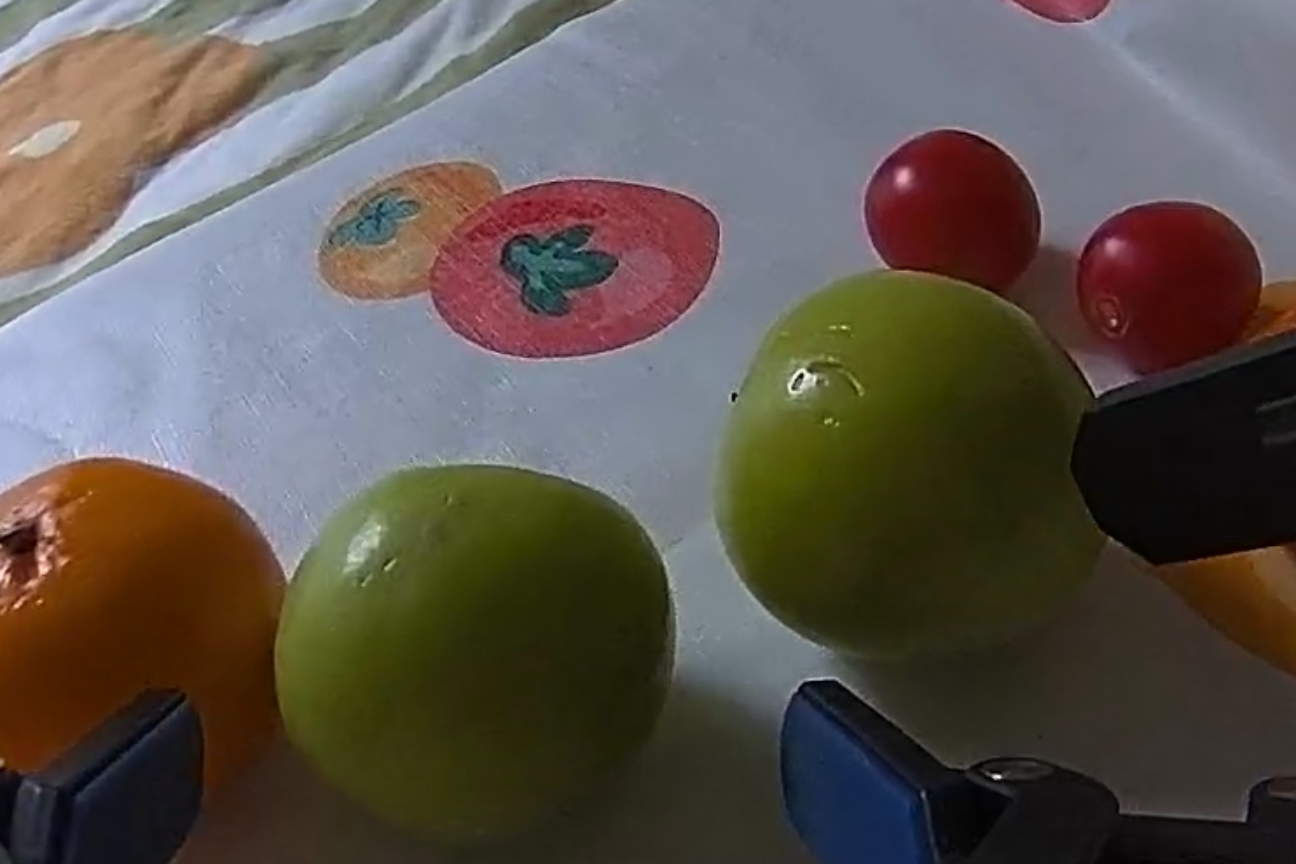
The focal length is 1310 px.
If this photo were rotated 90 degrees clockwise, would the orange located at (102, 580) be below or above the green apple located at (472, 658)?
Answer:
above
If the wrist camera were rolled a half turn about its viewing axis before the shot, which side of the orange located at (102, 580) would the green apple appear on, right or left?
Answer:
left
